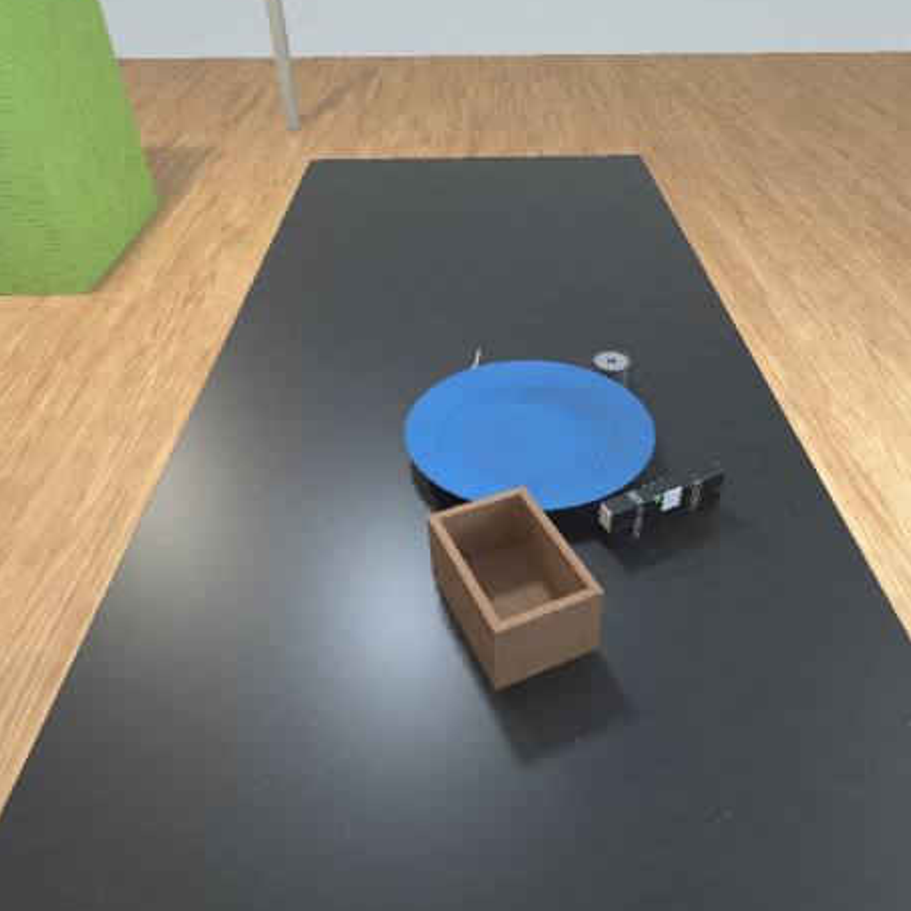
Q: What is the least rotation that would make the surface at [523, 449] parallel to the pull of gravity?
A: 90 degrees
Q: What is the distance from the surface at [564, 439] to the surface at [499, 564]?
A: 15.5 centimetres
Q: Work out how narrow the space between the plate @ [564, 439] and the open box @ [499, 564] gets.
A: 1.0 centimetres
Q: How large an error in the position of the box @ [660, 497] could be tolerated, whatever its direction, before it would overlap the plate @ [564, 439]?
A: 1.4 centimetres
